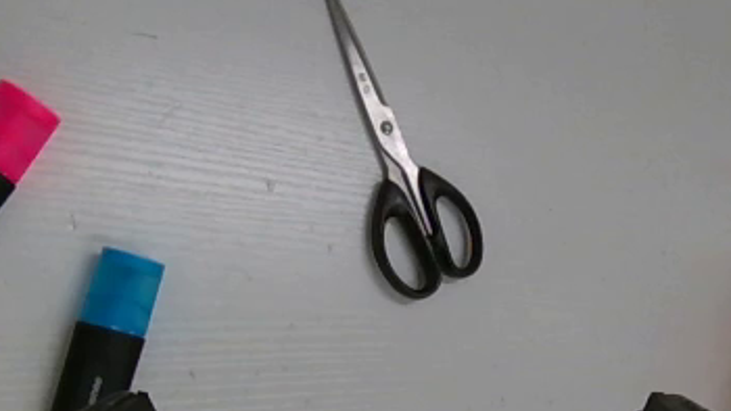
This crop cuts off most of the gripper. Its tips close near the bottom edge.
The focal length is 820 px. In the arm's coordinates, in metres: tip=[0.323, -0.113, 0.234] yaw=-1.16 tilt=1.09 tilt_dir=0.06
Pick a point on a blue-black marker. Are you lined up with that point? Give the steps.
Blue-black marker: at (105, 349)
Spot straight below the gripper: (116, 402)
Gap right in the image ≈ -0.009 m
Gap up in the image ≈ 0.020 m
Image right, in the arm's axes = (cos(yaw), sin(yaw)) = (cos(-1.16), sin(-1.16)) = (0.399, -0.917)
Image up, in the arm's axes = (-sin(yaw), cos(yaw)) = (0.917, 0.399)
Move = gap right · image right + gap up · image up = -0.009 · (0.399, -0.917) + 0.020 · (0.917, 0.399) = (0.015, 0.016) m
Target = tip + move = (0.323, -0.113) + (0.015, 0.016) = (0.338, -0.097) m
Distance to move = √(0.015² + 0.016²) = 0.022 m
Lined up (within 0.02 m)? 0.022 ≥ 0.02, so no
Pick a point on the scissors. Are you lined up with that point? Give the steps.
Scissors: at (408, 195)
Spot straight below the gripper: (116, 402)
Gap right in the image ≈ 0.137 m
Gap up in the image ≈ 0.103 m
Image right, in the arm's axes = (cos(yaw), sin(yaw)) = (cos(-1.16), sin(-1.16)) = (0.399, -0.917)
Image up, in the arm's axes = (-sin(yaw), cos(yaw)) = (0.917, 0.399)
Move = gap right · image right + gap up · image up = 0.137 · (0.399, -0.917) + 0.103 · (0.917, 0.399) = (0.149, -0.085) m
Target = tip + move = (0.323, -0.113) + (0.149, -0.085) = (0.472, -0.198) m
Distance to move = √(0.149² + (-0.085)²) = 0.172 m
Lined up (within 0.02 m)? 0.172 ≥ 0.02, so no
